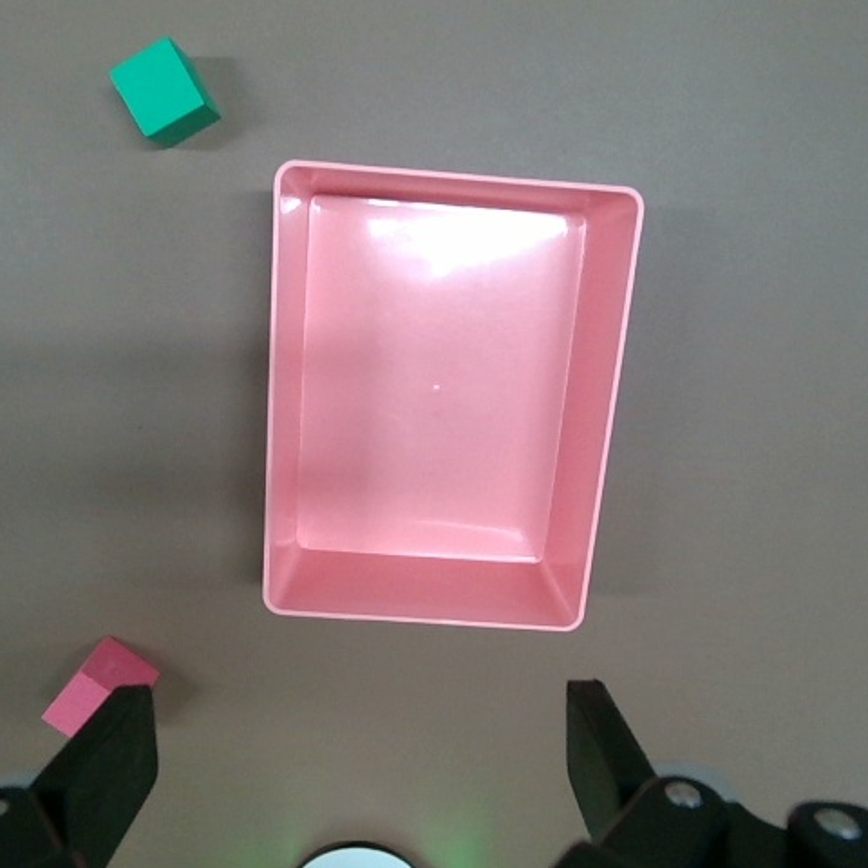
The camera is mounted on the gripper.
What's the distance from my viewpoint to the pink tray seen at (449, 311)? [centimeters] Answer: 57 cm
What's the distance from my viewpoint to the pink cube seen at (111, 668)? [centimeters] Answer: 61 cm
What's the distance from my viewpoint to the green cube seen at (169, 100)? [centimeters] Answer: 48 cm
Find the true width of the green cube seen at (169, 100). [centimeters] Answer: 5 cm
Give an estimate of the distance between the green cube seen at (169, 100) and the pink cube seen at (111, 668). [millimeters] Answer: 466 mm
